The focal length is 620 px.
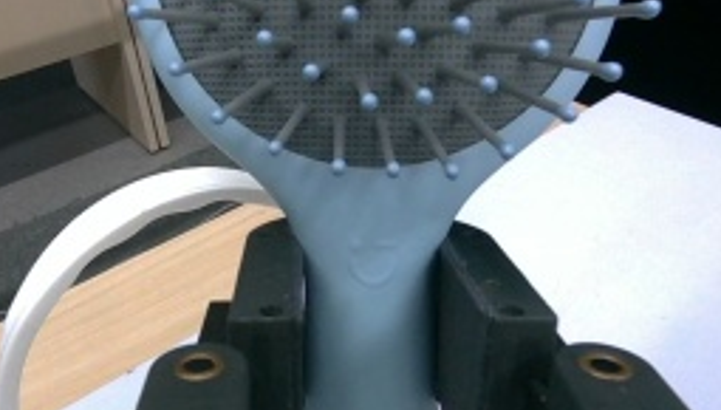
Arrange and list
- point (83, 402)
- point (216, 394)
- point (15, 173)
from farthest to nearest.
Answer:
point (15, 173), point (83, 402), point (216, 394)

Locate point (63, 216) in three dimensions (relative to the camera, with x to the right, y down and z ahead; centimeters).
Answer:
(-73.6, 2.8, 146.7)

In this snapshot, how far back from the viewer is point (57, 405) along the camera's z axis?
285mm

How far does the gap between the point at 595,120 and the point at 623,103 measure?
3.6cm

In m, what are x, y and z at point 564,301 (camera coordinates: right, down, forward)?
(0.101, 0.048, 0.314)

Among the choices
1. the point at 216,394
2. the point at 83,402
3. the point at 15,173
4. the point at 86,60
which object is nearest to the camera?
the point at 216,394

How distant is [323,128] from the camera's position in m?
0.086

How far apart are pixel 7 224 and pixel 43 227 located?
9.7 centimetres

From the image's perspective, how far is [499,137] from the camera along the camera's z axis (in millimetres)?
79

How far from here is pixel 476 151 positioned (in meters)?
0.087

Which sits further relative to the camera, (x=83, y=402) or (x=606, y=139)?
(x=606, y=139)

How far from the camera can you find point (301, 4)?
8.0cm

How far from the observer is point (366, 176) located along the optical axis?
3.44 inches

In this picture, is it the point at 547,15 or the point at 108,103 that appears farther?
the point at 108,103

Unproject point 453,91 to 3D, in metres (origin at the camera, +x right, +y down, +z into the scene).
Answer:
(0.012, -0.015, 0.085)

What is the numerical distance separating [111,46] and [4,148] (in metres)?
0.498

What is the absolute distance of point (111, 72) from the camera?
1644 millimetres

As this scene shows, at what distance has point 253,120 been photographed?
0.279 feet

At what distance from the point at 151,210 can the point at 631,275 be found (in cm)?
27.9

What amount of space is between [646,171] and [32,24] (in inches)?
54.99

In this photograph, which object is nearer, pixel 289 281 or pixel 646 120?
pixel 289 281

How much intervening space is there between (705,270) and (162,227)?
4.264 ft

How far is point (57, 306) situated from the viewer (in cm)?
34.2
